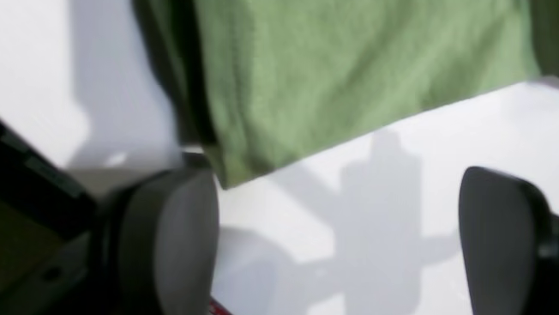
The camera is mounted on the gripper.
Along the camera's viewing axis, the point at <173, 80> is 12.9 cm out.
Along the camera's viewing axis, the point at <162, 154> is 13.4 cm out.
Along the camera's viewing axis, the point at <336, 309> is 16.6 cm out.
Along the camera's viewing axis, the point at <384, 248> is 16.7 cm out.
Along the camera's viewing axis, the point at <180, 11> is 12.2 cm out.
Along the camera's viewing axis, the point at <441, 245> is 17.9 cm out.
